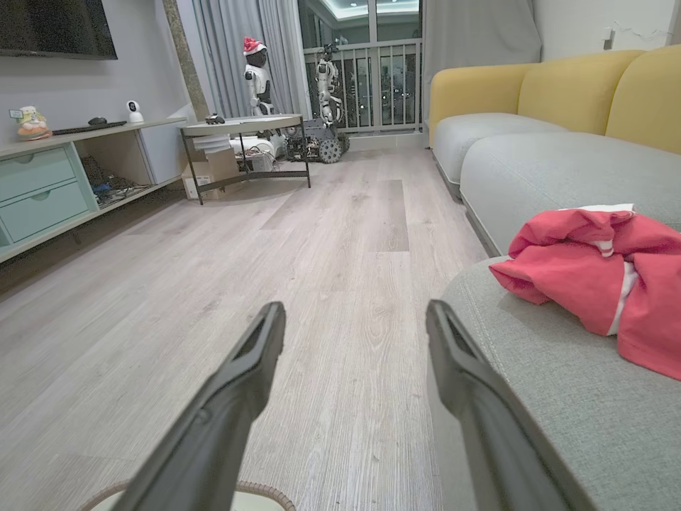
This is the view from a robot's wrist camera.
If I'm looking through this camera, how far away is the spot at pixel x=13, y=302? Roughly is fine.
136 cm.
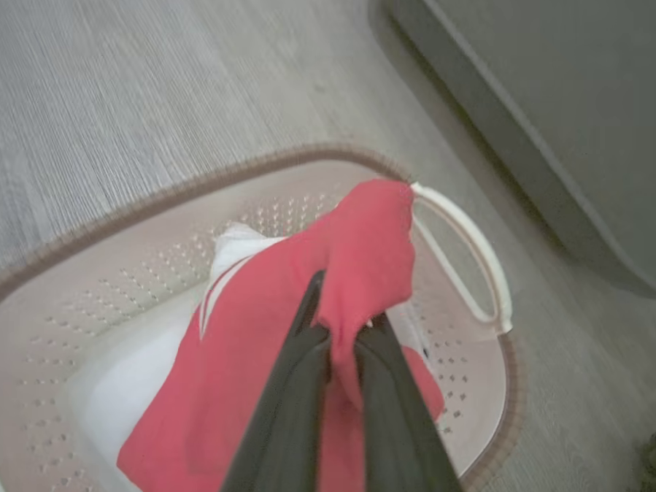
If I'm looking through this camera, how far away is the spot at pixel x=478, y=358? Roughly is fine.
25 cm.
